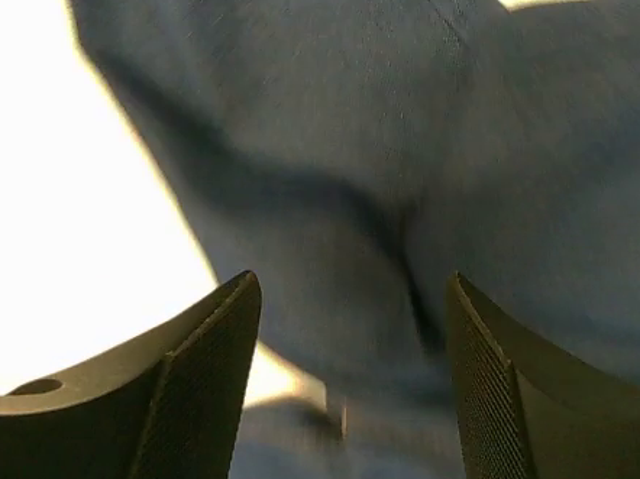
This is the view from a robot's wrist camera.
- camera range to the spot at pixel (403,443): 0.252 m
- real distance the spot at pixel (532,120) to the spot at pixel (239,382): 0.133 m
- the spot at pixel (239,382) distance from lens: 0.131 m
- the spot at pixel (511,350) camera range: 0.090 m
